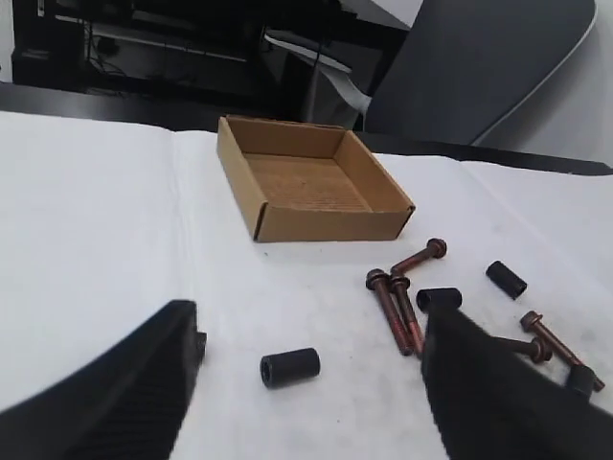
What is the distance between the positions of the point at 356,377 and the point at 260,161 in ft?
0.876

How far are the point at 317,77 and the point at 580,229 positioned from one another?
157.1cm

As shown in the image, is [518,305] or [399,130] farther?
[399,130]

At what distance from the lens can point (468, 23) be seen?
1.085 metres

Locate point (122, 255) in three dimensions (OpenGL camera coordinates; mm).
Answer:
(-133, -33, -340)

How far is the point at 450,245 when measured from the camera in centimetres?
48.0

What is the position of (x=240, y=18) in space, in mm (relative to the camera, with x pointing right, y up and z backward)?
(-174, 498, -1242)

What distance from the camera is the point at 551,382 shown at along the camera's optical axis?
83mm

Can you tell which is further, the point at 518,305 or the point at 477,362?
the point at 518,305

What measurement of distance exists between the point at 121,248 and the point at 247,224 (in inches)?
4.08

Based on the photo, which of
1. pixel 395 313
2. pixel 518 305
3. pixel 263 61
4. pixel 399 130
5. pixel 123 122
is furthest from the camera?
pixel 263 61

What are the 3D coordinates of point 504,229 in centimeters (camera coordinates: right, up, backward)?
(22.4, -2.3, -54.3)

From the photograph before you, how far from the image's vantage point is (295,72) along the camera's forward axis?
7.374ft

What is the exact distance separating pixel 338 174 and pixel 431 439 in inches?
11.94

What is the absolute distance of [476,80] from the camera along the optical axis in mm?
1017

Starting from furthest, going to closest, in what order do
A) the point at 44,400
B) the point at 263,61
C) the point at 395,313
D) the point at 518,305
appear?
the point at 263,61 → the point at 518,305 → the point at 395,313 → the point at 44,400

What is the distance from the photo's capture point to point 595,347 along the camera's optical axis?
16.20 inches

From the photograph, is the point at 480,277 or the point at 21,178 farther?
the point at 480,277

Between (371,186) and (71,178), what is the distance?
282 mm

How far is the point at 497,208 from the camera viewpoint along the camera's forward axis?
1.910 feet

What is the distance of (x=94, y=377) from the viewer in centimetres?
8.0

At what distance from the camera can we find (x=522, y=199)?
0.624m

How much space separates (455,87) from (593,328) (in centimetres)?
73.7
